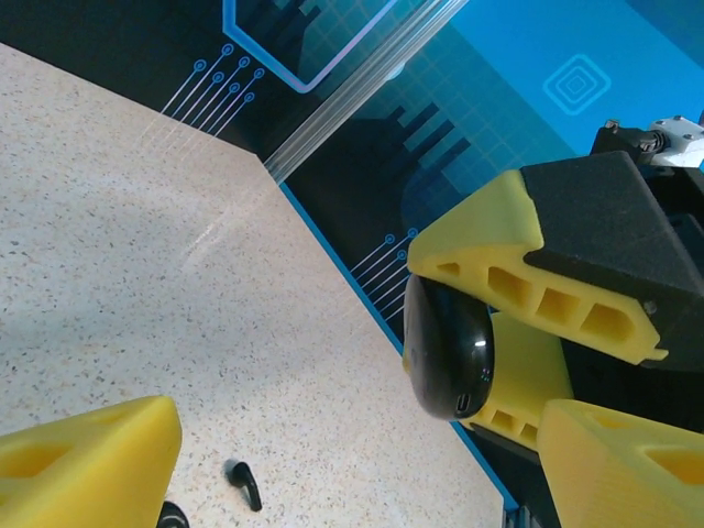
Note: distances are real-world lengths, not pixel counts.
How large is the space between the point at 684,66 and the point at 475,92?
0.955 ft

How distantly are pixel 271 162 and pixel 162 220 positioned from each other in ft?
1.44

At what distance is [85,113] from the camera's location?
17.10 inches

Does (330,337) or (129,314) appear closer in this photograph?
(129,314)

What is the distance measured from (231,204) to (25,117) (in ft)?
0.80

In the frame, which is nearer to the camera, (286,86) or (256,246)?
(256,246)

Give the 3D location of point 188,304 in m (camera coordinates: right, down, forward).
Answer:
(-0.140, 0.035, 0.366)

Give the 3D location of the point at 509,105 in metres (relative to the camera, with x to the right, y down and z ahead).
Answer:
(0.259, -0.260, 0.699)

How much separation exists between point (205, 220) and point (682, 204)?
1.464 feet

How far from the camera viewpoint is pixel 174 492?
0.24 metres

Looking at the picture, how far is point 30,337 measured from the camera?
0.784 feet

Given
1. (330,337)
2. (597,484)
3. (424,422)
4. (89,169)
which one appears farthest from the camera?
(424,422)

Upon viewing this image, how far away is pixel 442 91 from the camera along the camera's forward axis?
2.431ft

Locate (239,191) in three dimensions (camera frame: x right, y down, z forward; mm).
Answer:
(-163, -103, 618)

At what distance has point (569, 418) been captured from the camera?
82 mm

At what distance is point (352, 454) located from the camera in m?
0.41

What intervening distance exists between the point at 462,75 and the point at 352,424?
0.60 m

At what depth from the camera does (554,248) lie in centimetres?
9.5

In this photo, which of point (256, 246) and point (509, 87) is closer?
point (256, 246)

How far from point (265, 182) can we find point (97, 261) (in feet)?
1.46

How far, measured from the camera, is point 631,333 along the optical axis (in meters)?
0.10

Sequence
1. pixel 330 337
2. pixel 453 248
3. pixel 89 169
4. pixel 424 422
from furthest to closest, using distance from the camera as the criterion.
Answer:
pixel 424 422 → pixel 330 337 → pixel 89 169 → pixel 453 248

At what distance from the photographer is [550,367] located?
153mm
